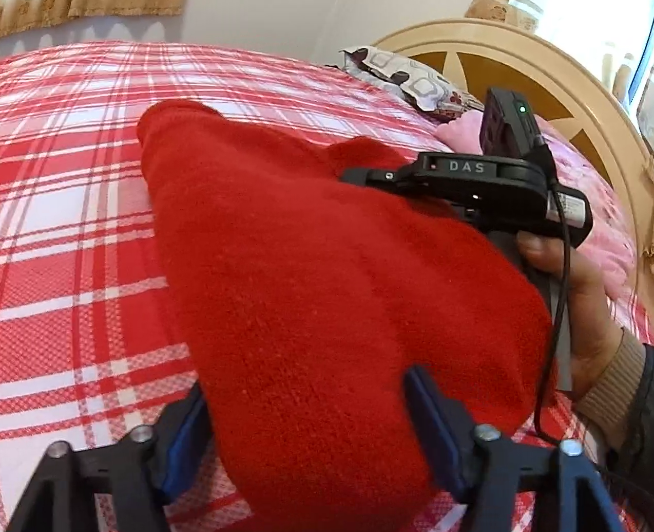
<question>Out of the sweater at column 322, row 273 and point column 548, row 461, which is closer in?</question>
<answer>point column 548, row 461</answer>
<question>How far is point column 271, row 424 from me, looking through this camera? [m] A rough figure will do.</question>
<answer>0.08 m</answer>
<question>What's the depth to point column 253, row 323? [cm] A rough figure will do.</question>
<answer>10 cm</answer>
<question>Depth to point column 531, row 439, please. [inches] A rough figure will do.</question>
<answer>5 in</answer>
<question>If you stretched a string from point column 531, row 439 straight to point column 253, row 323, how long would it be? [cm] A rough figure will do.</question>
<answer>17 cm</answer>
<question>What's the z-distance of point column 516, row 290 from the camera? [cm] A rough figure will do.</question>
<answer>15 cm</answer>
